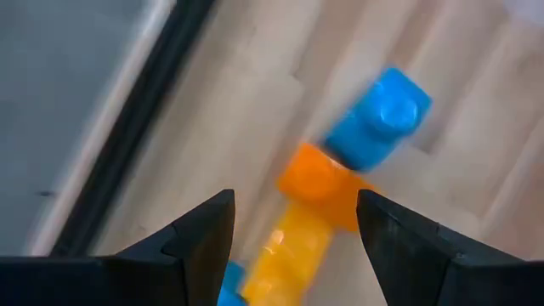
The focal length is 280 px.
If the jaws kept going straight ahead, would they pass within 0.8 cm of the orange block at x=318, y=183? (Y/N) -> N.
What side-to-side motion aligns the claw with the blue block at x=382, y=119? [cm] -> Should be 4.6 cm right.
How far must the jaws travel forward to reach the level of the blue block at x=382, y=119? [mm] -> 44 mm more.
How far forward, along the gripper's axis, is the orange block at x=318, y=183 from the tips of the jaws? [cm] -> 4.2 cm from the fingertips.
